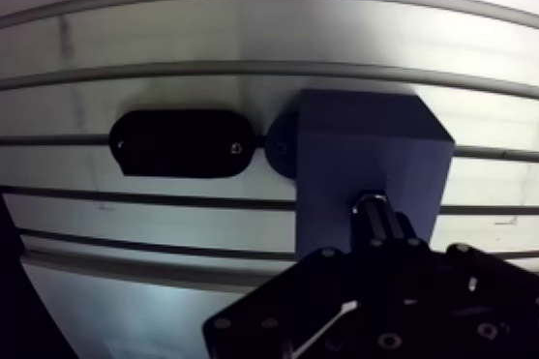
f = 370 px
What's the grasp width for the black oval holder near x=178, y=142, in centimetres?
4.5 cm
